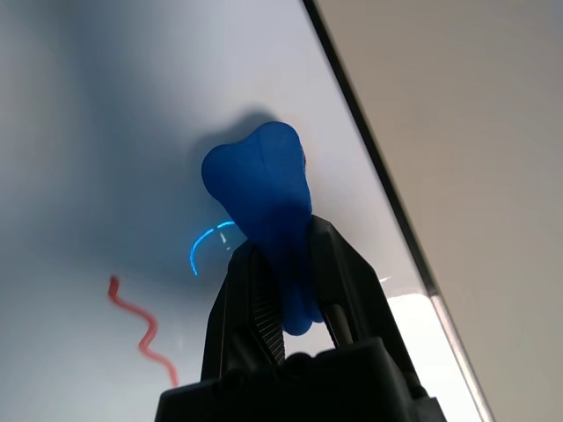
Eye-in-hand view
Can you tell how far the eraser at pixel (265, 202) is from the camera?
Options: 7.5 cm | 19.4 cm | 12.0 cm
12.0 cm
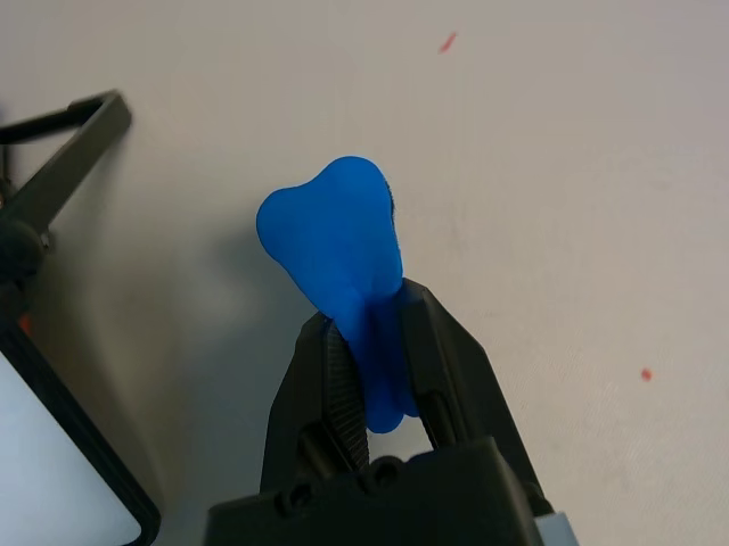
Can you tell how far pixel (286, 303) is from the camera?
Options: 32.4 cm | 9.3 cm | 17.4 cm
17.4 cm
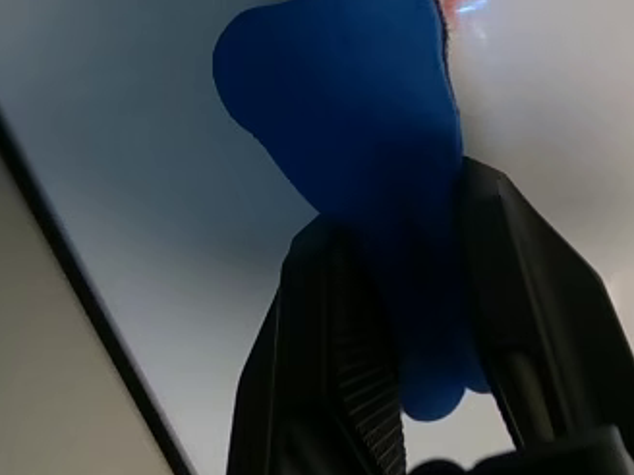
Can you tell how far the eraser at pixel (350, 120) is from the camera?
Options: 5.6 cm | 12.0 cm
12.0 cm
